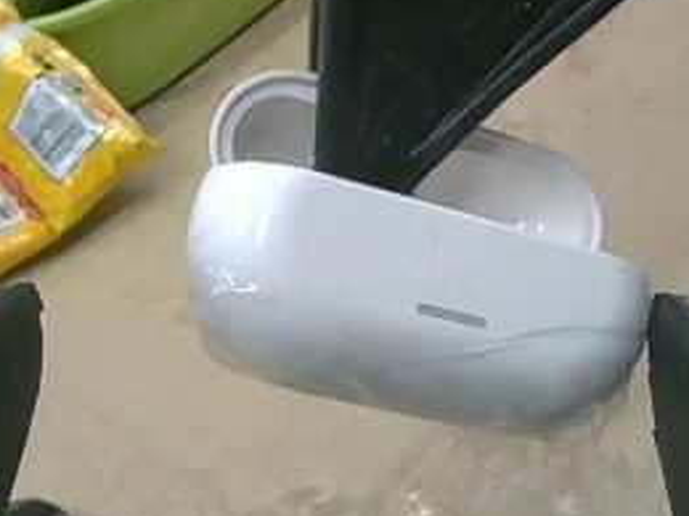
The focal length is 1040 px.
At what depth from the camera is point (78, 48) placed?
52.8 centimetres

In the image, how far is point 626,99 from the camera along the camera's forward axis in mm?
498

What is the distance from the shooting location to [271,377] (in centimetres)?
13.2

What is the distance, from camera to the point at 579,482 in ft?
1.13

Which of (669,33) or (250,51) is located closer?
(669,33)

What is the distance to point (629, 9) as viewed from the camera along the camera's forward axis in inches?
22.12

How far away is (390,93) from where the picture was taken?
151 mm

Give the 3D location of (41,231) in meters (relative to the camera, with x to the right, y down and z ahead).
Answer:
(-0.141, -0.013, 0.490)

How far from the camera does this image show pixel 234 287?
0.13 m

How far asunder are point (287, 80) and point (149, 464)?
266 mm

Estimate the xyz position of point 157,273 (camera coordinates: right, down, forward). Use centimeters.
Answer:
(-8.4, 0.6, 47.6)

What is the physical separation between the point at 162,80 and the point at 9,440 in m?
0.47

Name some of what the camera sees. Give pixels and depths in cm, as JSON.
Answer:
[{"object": "case", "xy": [417, 297], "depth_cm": 12.8}]

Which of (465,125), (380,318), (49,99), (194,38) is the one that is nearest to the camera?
(380,318)

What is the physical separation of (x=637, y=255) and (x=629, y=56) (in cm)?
15.2

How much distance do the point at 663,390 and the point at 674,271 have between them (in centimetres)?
28.0

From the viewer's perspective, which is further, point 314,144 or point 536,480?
point 536,480

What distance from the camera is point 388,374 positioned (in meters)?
0.13
